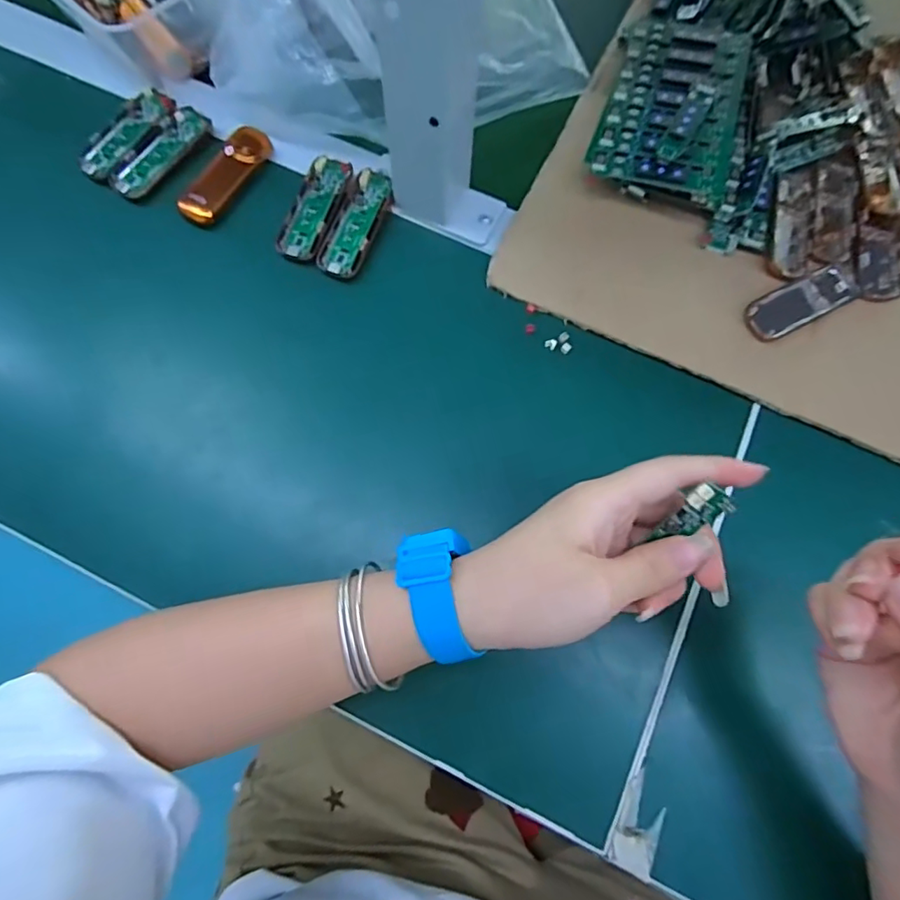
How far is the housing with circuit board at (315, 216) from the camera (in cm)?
36.7
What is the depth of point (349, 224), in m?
0.36
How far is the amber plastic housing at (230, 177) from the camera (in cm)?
37.4
